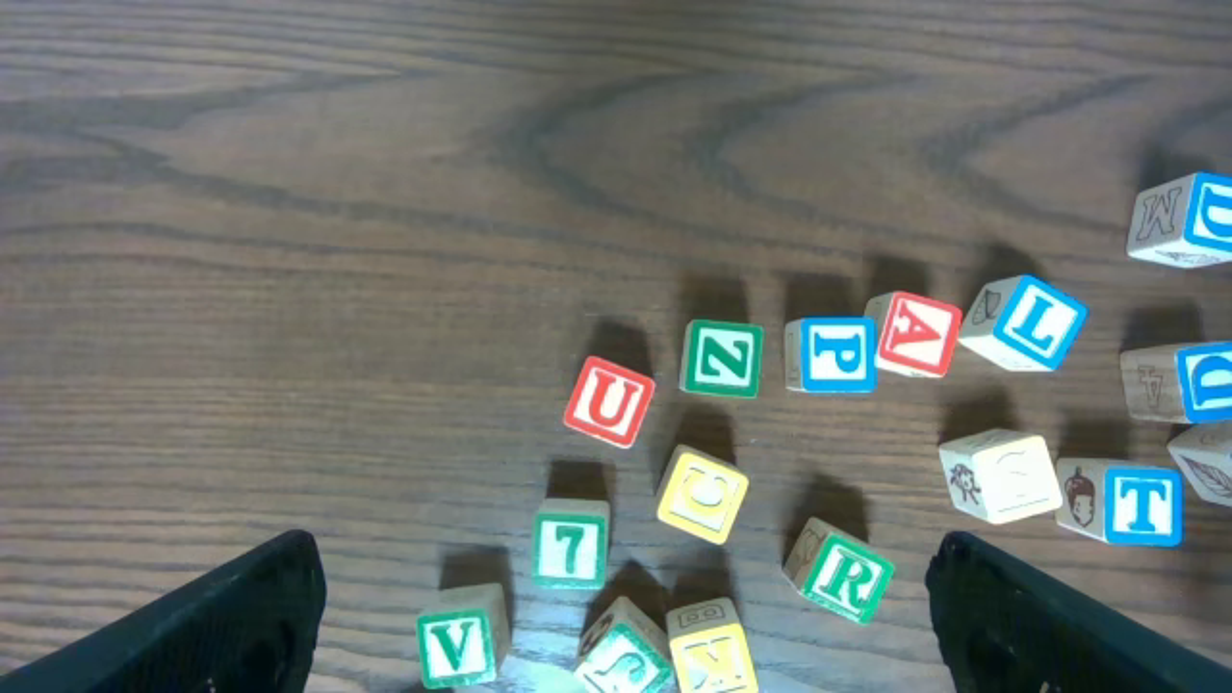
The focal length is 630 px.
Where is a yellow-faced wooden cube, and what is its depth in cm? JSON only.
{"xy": [703, 487], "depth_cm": 25.4}
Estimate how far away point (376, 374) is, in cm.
29.0
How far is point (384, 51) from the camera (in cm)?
29.6
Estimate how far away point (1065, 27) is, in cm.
28.9
